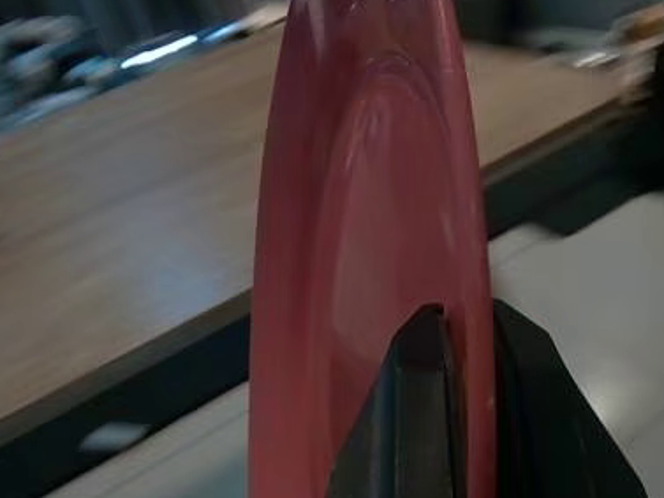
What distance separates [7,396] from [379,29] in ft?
1.26

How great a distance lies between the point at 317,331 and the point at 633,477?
13.9 centimetres

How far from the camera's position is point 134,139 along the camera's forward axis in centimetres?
85.7

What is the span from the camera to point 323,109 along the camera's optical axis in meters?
0.19

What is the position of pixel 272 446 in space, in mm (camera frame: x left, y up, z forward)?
(17, -58, 213)

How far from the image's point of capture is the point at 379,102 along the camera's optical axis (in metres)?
0.15

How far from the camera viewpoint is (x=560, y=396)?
0.08 meters

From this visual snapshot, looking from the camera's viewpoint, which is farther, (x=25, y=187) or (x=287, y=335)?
(x=25, y=187)

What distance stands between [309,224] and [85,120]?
807 mm

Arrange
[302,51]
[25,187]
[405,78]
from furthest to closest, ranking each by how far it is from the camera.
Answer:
1. [25,187]
2. [302,51]
3. [405,78]

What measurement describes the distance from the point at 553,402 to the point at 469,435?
11 mm

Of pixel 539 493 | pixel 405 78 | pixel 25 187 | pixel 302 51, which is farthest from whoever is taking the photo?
pixel 25 187

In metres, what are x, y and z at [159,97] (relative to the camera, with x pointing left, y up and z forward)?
(0.220, 0.193, 0.937)

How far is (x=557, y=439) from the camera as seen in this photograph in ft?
0.24

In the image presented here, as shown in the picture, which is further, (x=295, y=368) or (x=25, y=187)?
(x=25, y=187)

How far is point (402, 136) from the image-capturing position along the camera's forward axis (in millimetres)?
143

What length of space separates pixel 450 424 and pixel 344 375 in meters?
0.11

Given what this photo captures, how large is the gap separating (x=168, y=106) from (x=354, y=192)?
0.78 metres

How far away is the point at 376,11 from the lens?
0.479 feet

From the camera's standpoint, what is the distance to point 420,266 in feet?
0.45

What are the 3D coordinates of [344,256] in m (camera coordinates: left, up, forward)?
(-0.003, -0.002, 0.183)

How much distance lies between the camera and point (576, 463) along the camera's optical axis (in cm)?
7.0

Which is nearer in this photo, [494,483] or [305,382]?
[494,483]
